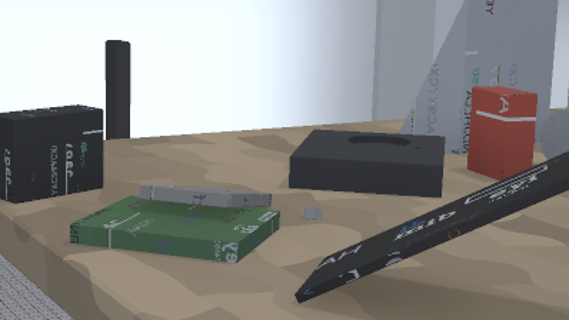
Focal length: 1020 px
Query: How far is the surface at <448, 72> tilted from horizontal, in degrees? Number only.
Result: 90
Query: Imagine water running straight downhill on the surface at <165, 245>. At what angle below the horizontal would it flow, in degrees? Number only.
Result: 90
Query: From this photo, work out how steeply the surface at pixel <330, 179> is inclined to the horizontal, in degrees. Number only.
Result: 90
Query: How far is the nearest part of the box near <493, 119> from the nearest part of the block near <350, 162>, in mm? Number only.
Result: 17
